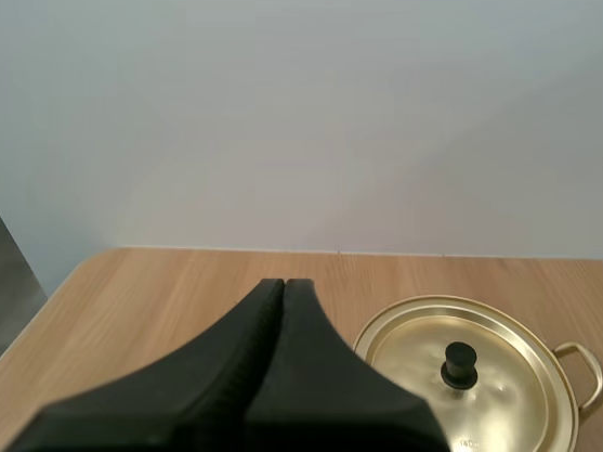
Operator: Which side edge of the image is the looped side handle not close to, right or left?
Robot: left
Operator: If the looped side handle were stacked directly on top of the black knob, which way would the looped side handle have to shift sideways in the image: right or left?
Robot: left
